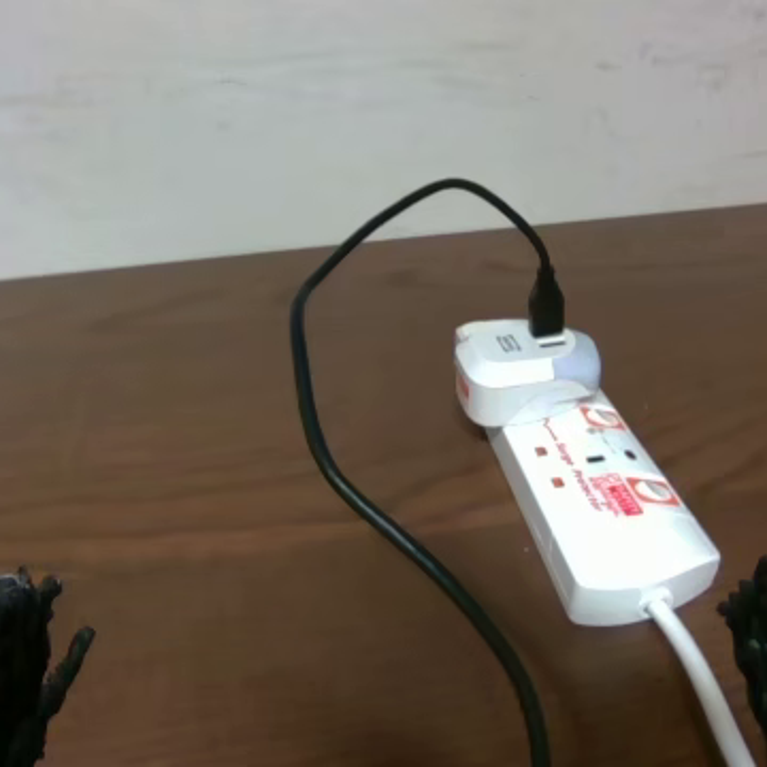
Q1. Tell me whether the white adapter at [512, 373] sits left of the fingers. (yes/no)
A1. no

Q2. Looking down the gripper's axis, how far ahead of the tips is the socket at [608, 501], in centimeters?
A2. 17.1 cm

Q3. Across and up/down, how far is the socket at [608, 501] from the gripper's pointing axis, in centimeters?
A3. 9.6 cm to the right / 9.5 cm down

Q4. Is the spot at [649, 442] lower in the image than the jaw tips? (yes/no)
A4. no

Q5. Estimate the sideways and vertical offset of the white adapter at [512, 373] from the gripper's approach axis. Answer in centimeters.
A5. 6.3 cm to the right / 6.3 cm down

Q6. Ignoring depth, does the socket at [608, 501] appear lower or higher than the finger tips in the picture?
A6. higher

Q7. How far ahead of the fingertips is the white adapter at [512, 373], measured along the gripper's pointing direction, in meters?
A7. 0.229 m

